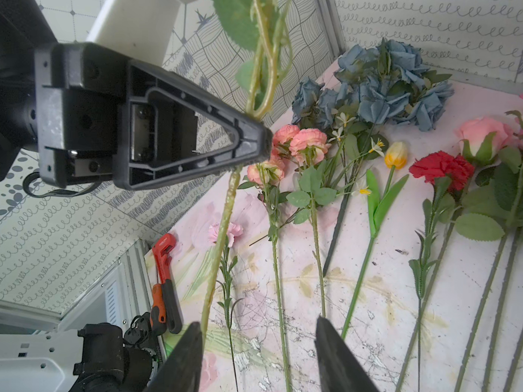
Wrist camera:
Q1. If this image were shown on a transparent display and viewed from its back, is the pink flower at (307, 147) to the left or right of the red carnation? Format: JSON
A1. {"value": "right"}

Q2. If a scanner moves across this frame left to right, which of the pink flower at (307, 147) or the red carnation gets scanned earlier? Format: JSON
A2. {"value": "the pink flower"}

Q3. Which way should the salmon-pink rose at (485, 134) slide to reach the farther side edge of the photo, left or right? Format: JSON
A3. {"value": "left"}

